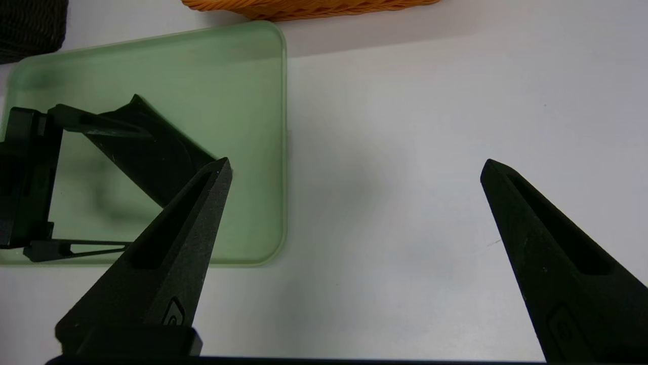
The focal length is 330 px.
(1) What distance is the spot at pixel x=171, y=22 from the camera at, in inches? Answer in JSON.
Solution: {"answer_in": 16.0}
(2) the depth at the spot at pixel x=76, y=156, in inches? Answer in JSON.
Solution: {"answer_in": 15.8}
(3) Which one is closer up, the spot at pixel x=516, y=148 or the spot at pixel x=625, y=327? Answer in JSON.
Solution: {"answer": "spot at pixel x=625, y=327"}
